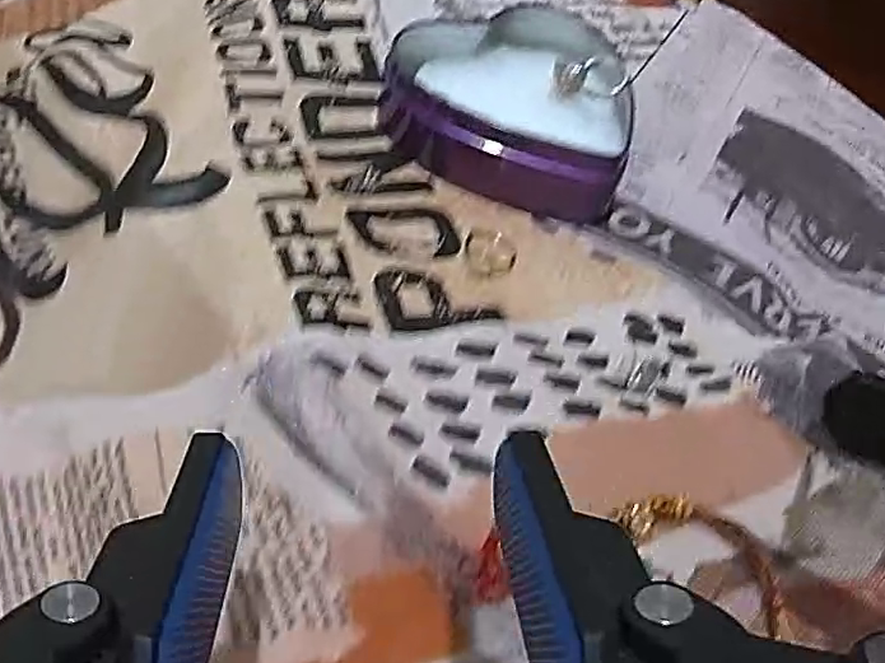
Set the gripper width for the purple heart-shaped tin: how wide is it in cm? Roughly is fine. Spell it out.
Ten centimetres.
Which one is more in the foreground, the printed bedspread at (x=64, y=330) or the purple heart-shaped tin?
The printed bedspread.
Estimate how far the printed bedspread lies from the purple heart-shaped tin at (x=516, y=112) in the physical scene. In cm, please. Roughly is fine. Spell it out.
Eighteen centimetres.
